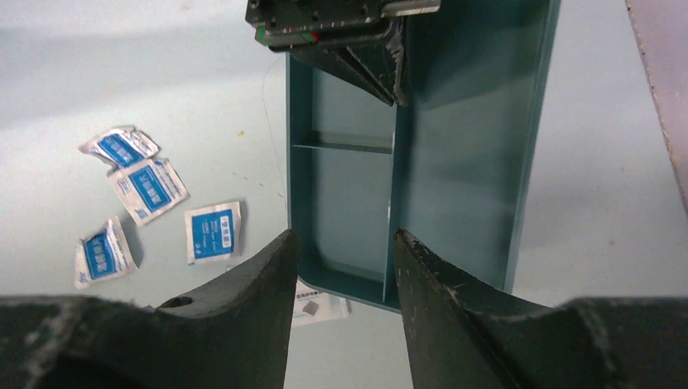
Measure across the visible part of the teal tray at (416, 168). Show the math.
True size ≈ 15.2 cm
Opposite edges: (288, 155), (532, 155)
Apparent size = 532 - 288 = 244 px
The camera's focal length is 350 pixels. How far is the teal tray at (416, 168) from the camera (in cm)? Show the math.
Depth = focal length · true size / apparent size = 350 · 15.2 / 244 = 21.8 cm
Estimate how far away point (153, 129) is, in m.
0.314
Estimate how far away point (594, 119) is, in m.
0.356
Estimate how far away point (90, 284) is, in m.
0.287
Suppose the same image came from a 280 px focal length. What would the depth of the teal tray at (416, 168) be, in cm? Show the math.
Depth = focal length · true size / apparent size = 280 · 15.2 / 244 = 17.4 cm
